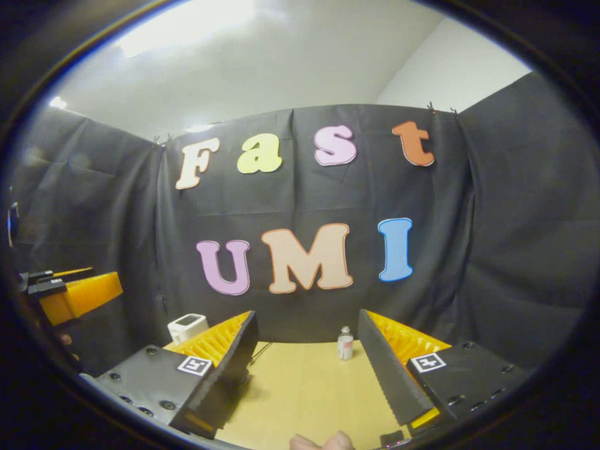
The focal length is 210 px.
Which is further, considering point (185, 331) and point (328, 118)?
point (328, 118)

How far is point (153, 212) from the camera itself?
0.886m

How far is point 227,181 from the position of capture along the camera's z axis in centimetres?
89.3

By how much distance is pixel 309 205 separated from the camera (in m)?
0.845

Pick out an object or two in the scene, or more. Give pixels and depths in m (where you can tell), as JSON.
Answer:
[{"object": "table", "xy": [307, 387]}, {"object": "small bottle", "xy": [345, 343], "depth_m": 0.637}]

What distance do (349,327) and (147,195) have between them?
1.283 m

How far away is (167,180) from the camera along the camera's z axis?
888 millimetres

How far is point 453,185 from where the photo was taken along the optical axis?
0.713m

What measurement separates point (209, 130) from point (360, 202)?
911 millimetres

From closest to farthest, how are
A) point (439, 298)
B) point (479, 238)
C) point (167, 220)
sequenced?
point (479, 238), point (439, 298), point (167, 220)

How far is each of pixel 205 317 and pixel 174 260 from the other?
370 mm

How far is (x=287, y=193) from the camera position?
2.818 ft

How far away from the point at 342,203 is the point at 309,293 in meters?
0.463

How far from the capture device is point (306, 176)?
0.852 meters

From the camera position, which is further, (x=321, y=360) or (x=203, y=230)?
(x=203, y=230)

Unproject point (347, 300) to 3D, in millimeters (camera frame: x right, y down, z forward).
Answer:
(205, 375, 807)

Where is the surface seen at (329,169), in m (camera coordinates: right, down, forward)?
(0.125, -0.274, 0.840)

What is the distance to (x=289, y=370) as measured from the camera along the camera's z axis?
0.601m
